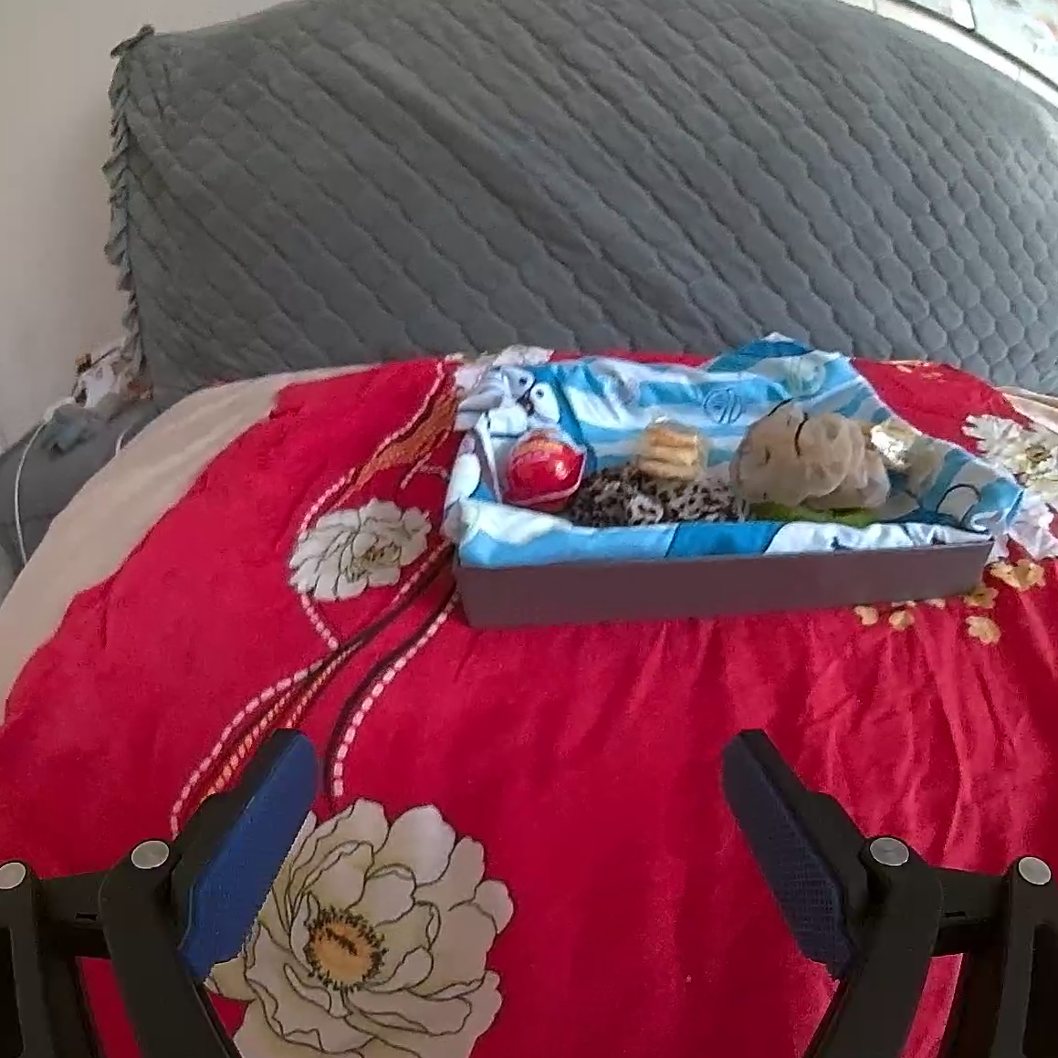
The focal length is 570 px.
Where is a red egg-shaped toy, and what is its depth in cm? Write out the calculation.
Location: (541, 476)
Edge pixels: (507, 460), (581, 479)
Size in the image = √((581 − 507)² + (479 − 460)²) = 76 px
True size ≈ 4.4 cm
Distance = focal length × true size ÷ size in the image = 570 × 4.4 ÷ 76 = 33.0 cm
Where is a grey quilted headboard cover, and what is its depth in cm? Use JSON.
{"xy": [486, 153], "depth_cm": 49.9}
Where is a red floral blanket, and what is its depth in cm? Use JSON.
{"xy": [521, 925], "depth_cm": 16.3}
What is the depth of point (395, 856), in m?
0.187
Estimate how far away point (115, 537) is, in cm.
35.8
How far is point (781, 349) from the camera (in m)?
0.386
